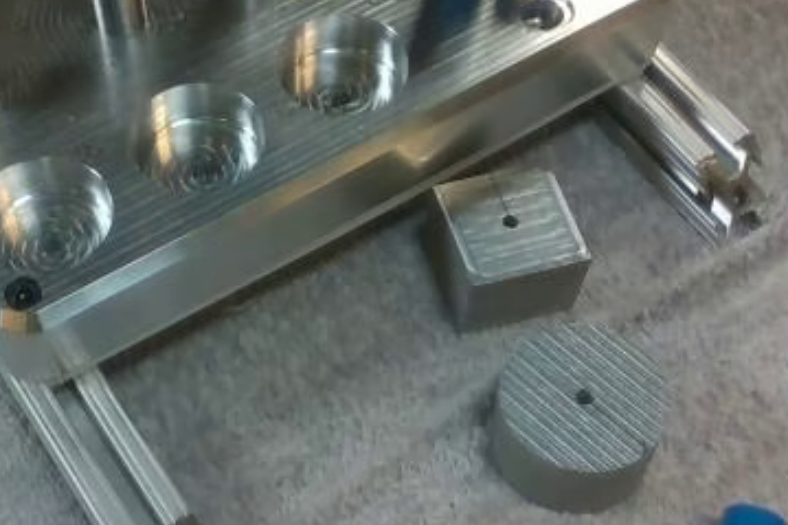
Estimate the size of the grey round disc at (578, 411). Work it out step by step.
Physical size ≈ 5.5 cm
Opposite edges: (559, 508), (596, 325)
Size in the image = √((596 − 559)² + (508 − 325)²) = 187 px
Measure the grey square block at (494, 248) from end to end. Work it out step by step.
Physical size ≈ 4.7 cm
Opposite edges: (433, 263), (578, 229)
Size in the image = √((578 − 433)² + (263 − 229)²) = 149 px
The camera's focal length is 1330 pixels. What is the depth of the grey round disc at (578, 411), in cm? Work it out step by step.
Distance = focal length × physical size ÷ size in the image = 1330 × 5.5 ÷ 187 = 39.1 cm
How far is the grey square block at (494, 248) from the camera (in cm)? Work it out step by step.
Distance = focal length × physical size ÷ size in the image = 1330 × 4.7 ÷ 149 = 42.0 cm
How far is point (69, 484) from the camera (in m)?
0.387
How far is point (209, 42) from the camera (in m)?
0.416
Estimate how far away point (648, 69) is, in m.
0.452
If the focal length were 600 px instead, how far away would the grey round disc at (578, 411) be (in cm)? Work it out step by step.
Distance = focal length × physical size ÷ size in the image = 600 × 5.5 ÷ 187 = 17.6 cm
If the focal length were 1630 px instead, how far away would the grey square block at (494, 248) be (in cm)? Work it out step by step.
Distance = focal length × physical size ÷ size in the image = 1630 × 4.7 ÷ 149 = 51.4 cm
